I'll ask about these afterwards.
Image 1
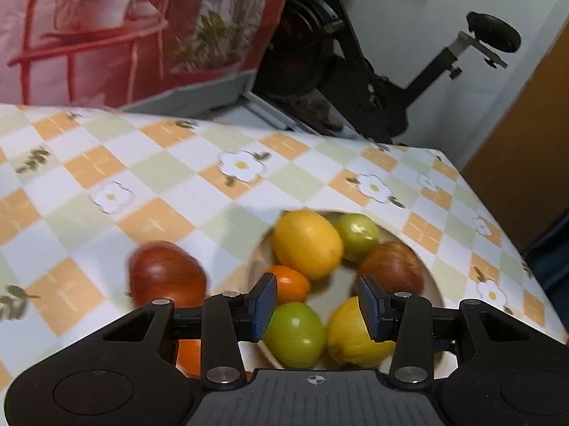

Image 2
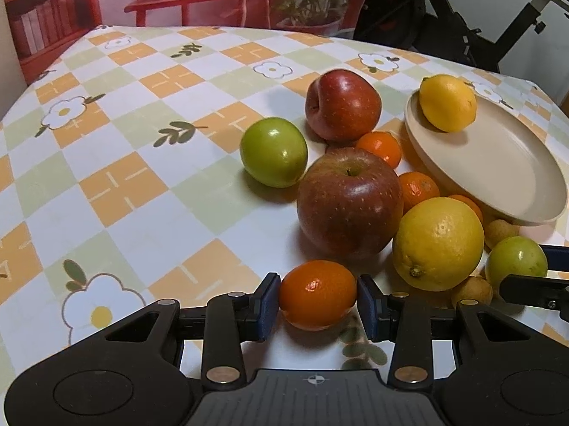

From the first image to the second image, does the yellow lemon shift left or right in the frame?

right

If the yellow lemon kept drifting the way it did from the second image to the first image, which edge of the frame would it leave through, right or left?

left

